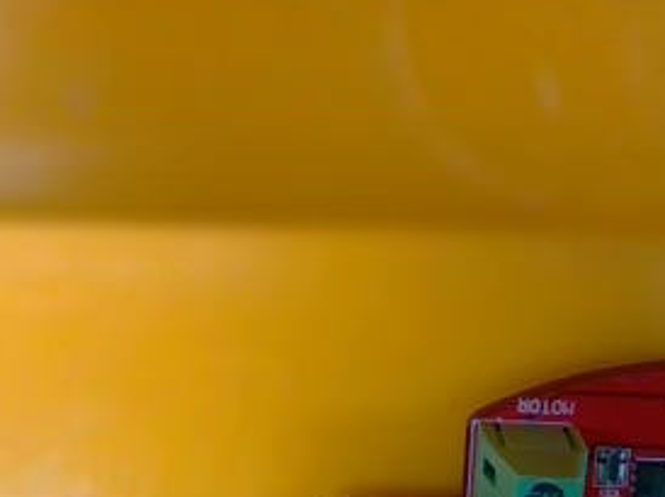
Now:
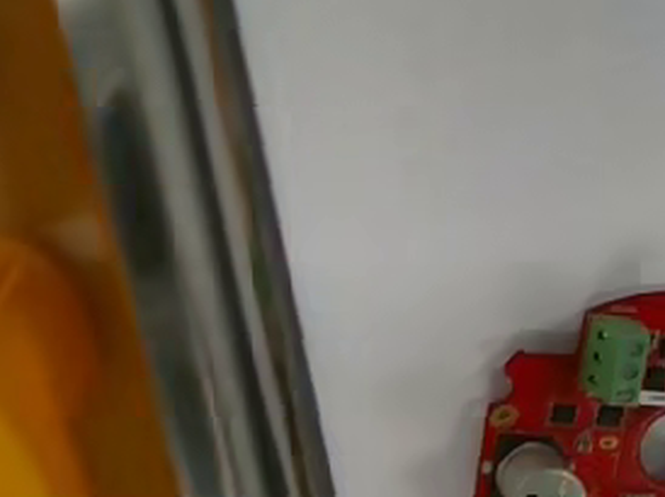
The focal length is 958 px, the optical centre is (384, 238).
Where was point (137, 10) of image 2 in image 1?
out of view
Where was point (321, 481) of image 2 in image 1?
out of view
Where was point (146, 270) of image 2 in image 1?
out of view
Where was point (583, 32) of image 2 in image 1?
out of view
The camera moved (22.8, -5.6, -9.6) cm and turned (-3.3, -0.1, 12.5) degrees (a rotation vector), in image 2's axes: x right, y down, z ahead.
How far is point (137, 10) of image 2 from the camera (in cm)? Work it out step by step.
Same point in image 1: out of view, so can't triangulate
Depth by eye ≈ 15.8 cm
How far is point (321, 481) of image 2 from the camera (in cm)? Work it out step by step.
Same point in image 1: out of view, so can't triangulate
Depth by eye ≈ 21.8 cm
